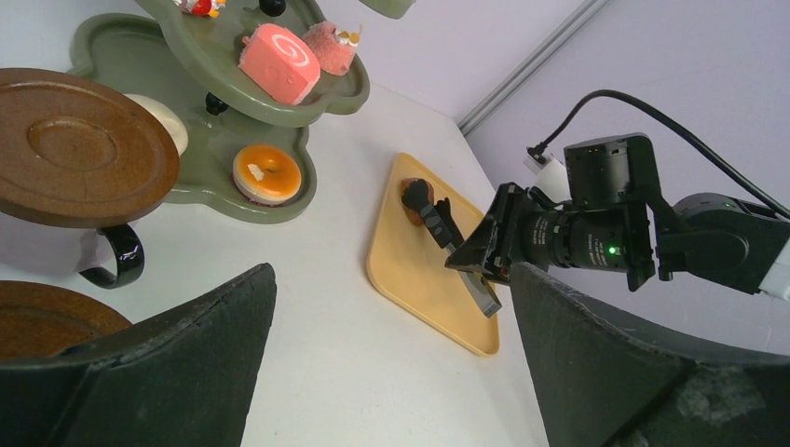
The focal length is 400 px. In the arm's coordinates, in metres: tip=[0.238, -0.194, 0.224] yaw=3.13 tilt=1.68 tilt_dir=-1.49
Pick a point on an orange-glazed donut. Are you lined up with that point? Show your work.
Orange-glazed donut: pixel (267, 174)
Spot straight below the gripper: (186, 439)
Error right in the picture ~ -0.023 m (as if seen from straight overhead; perspective puts the point's pixel right of the landing spot)
Error up in the picture ~ 0.238 m
Picture right, in the arm's axes = (cos(yaw), sin(yaw)) = (cos(3.13), sin(3.13)) = (-1.000, 0.012)
Picture up, in the arm's axes = (-sin(yaw), cos(yaw)) = (-0.012, -1.000)
Move = error right * picture right + error up * picture up = -0.023 * (-1.000, 0.012) + 0.238 * (-0.012, -1.000) = (0.020, -0.238) m
New position = tip + move = (0.238, -0.194) + (0.020, -0.238) = (0.258, -0.432) m
Length of the move = sqrt(0.020**2 + (-0.238)**2) = 0.239 m
Lined up (within 0.02 m)? 0.239 >= 0.02, so no
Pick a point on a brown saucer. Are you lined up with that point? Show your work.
Brown saucer: pixel (88, 154)
Spot straight below the gripper: (186, 439)
Error right in the picture ~ -0.130 m
Error up in the picture ~ 0.101 m
Picture right, in the arm's axes = (cos(yaw), sin(yaw)) = (cos(3.13), sin(3.13)) = (-1.000, 0.012)
Picture up, in the arm's axes = (-sin(yaw), cos(yaw)) = (-0.012, -1.000)
Move = error right * picture right + error up * picture up = -0.130 * (-1.000, 0.012) + 0.101 * (-0.012, -1.000) = (0.129, -0.103) m
New position = tip + move = (0.238, -0.194) + (0.129, -0.103) = (0.367, -0.297) m
Length of the move = sqrt(0.129**2 + (-0.103)**2) = 0.165 m
Lined up (within 0.02 m)? 0.165 >= 0.02, so no
